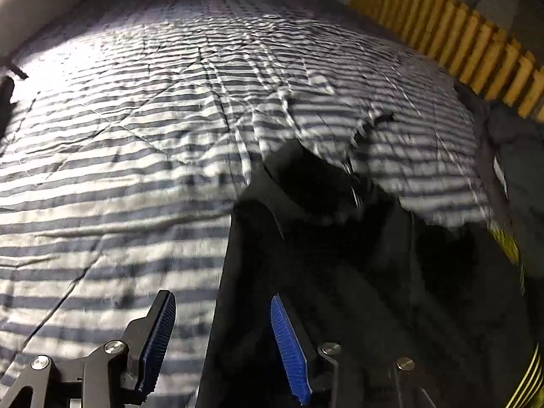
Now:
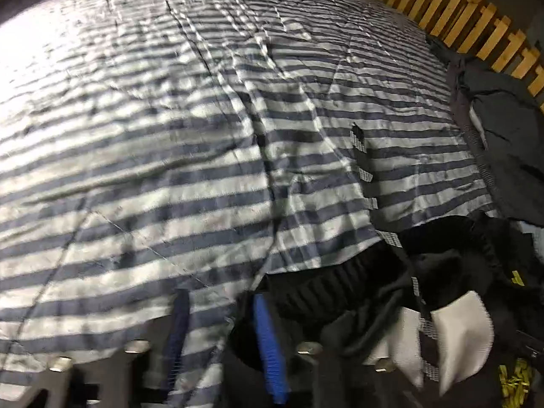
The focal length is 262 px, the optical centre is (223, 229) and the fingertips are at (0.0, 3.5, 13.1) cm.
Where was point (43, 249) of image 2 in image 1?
[55, 279]
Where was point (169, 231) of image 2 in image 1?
[167, 282]
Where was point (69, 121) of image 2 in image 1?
[93, 164]
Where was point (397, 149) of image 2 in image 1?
[411, 211]
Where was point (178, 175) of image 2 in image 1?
[183, 231]
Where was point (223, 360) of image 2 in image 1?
[199, 402]
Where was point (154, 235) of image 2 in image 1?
[153, 284]
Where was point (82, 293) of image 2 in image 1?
[83, 325]
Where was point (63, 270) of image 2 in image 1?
[70, 301]
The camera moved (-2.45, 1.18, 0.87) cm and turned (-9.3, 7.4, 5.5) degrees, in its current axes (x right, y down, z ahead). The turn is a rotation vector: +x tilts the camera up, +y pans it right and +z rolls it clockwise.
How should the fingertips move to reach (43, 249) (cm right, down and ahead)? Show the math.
Match in image 1: (55, 279)
Lens distortion: significant, but it mostly cancels in the depth
Without the rotation = (55, 279) rotated by (9.3, -7.4, -5.5) degrees = (12, 257)
Parallax in x = 12 - 43 = -31 px
Pixels from centre = 12 - 223 = -211 px
Depth = (focal length * move right - pixels from centre * move ahead) / parallax = (262 * (-2.45) - (-211) * 0.87) / (-31) = (-641.9 - (-183.57)) / (-31) = -458.33 / (-31) = 14.8 cm
Right of the camera ~ -12.3 cm
Down from the camera ~ 1.4 cm
Offset = (right, down, depth) - fingertips = (-12.3, 1.4, 14.8) - (0.0, 3.5, 13.1) = (-12.3, -2.1, 1.7) cm
Between the fingers? no
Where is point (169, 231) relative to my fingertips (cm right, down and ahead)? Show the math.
Match in image 1: (167, 282)
Lens distortion: small
Without the rotation = (167, 282) rotated by (9.3, -7.4, -5.5) degrees = (135, 247)
Parallax in x = 135 - 169 = -34 px
Pixels from centre = 135 - 223 = -88 px
Depth = (focal length * move right - pixels from centre * move ahead) / parallax = (262 * (-2.45) - (-88) * 0.87) / (-34) = (-641.9 - (-76.56)) / (-34) = -565.34 / (-34) = 16.6 cm
Right of the camera = (x - centre x) * depth / focal length = (169 - 223) * 16.6 / 262 = -3.4 cm
Down from the camera = (y - centre y) * depth / focal length = (231 - 229) * 16.6 / 262 = 0.1 cm
Offset = (right, down, depth) - fingertips = (-3.4, 0.1, 16.6) - (0.0, 3.5, 13.1) = (-3.4, -3.4, 3.5) cm
Between the fingers? no
